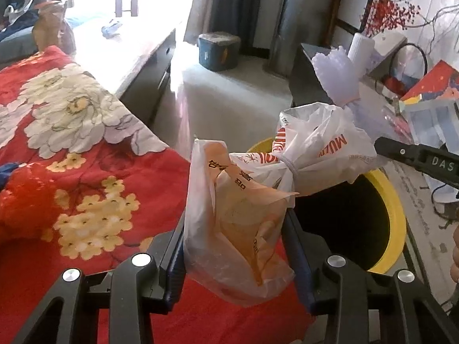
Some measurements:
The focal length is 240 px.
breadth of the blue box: 313 millimetres.
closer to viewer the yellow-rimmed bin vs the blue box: The yellow-rimmed bin.
